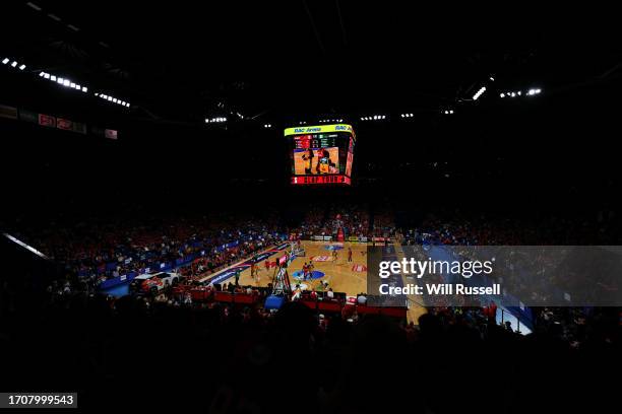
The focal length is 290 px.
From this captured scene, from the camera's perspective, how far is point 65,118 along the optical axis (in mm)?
19844

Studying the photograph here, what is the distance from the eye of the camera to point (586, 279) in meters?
12.5

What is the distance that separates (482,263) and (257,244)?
20.7m

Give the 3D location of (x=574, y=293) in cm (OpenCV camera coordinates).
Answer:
(1075, 354, 1179)

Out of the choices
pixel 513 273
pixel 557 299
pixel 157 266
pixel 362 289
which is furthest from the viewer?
pixel 157 266

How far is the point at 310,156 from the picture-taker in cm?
1892

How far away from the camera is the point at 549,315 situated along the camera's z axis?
422 inches

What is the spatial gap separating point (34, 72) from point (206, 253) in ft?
55.1

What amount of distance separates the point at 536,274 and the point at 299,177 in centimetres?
1384

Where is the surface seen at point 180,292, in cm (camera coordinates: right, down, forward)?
(-685, 451, 1518)

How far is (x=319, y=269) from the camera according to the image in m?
22.8

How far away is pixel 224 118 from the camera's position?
70.4 ft

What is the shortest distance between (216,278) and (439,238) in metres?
22.5

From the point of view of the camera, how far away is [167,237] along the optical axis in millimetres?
27312

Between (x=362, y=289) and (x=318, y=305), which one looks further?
(x=362, y=289)

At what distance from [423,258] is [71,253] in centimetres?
2564

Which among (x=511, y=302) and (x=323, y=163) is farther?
(x=323, y=163)

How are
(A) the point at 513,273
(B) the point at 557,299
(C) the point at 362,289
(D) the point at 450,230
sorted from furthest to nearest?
(D) the point at 450,230, (C) the point at 362,289, (A) the point at 513,273, (B) the point at 557,299

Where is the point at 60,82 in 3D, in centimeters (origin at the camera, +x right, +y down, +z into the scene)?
(-1193, -593, 1377)

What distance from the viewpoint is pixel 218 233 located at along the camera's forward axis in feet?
104

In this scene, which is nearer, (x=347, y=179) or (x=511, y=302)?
(x=511, y=302)

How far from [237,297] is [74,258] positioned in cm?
1248

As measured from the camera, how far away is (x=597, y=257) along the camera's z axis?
13664 mm
